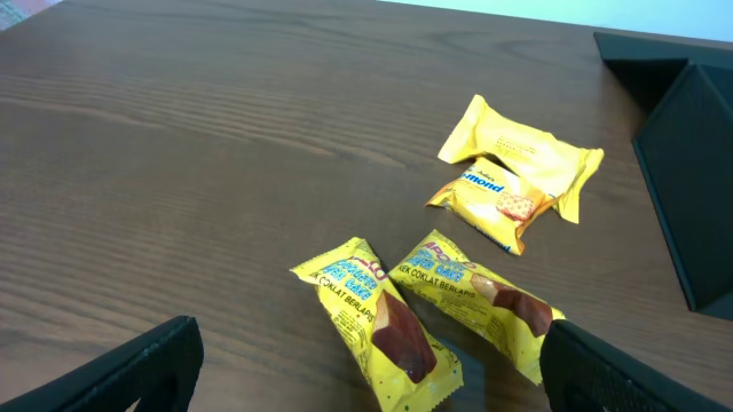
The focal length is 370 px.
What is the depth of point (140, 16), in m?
0.492
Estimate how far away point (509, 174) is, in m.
0.275
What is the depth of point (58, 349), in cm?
20.8
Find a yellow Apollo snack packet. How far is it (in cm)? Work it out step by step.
Location: (556, 165)
Endpoints: (454, 128), (584, 184)
Apparent size = √((584 - 454)² + (184 - 128)²) = 142 px
Physical size ≈ 11.0 cm
Depth = focal length · physical size / apparent size = 370 · 11.0 / 142 = 28.7 cm
